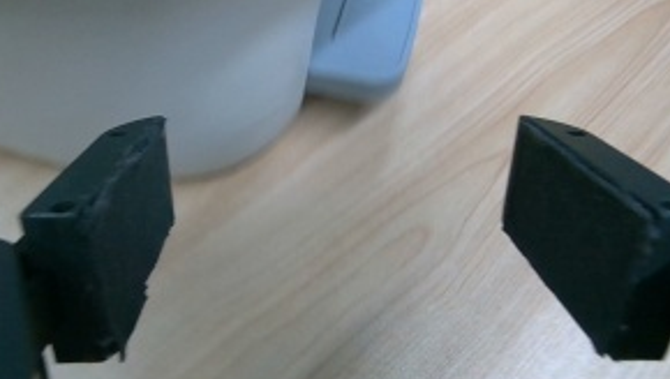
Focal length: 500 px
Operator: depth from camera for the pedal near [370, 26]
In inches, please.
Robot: 7.0 in
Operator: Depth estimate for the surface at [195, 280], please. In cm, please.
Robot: 16.0 cm
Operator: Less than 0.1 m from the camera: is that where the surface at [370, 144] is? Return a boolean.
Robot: False
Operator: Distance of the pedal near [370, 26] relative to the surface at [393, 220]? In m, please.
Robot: 0.070 m
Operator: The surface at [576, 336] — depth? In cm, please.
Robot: 16.6 cm
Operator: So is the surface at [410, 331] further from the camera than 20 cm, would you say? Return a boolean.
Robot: False
